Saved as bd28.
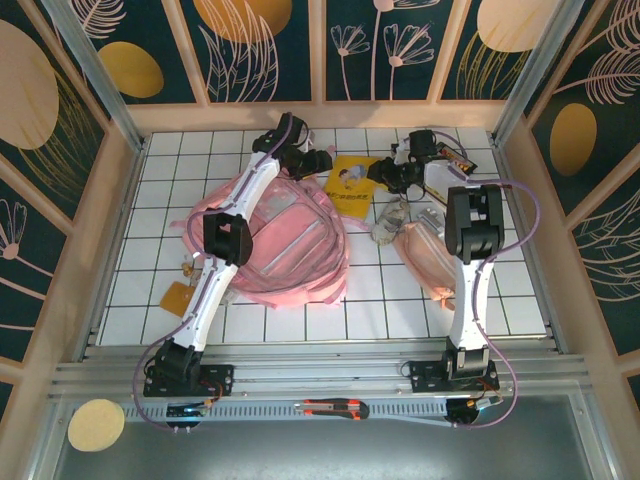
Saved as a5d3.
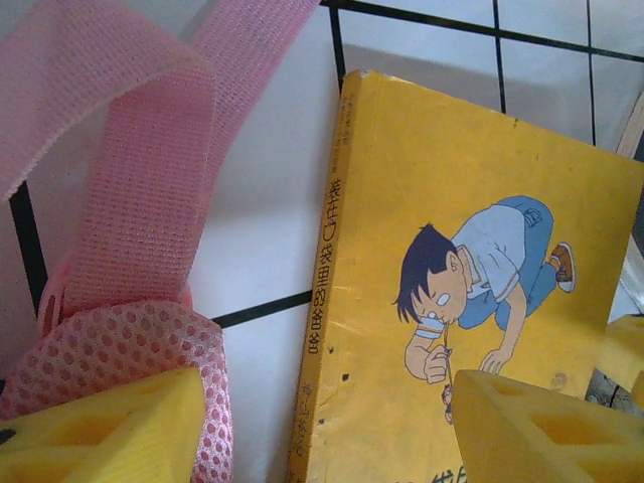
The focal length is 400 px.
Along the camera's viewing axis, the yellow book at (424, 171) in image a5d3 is 141 millimetres out.
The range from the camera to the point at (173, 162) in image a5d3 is 98 millimetres.
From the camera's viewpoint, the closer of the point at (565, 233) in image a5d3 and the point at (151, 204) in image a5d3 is the point at (151, 204) in image a5d3.
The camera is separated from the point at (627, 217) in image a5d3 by 189 millimetres.
